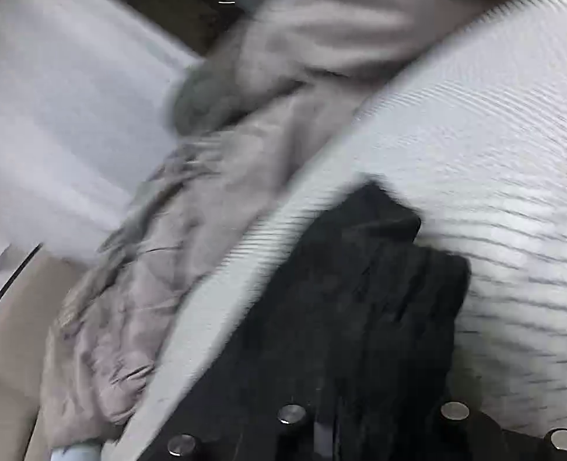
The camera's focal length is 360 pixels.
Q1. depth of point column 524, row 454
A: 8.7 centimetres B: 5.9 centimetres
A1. B

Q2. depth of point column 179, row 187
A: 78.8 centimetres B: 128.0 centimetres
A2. A

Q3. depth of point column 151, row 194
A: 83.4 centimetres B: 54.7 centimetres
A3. A

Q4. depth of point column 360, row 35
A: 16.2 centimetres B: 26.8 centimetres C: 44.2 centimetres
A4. C

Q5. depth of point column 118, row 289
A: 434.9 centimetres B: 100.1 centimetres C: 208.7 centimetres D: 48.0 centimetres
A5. B

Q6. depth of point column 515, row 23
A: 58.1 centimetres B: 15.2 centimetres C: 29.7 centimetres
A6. C

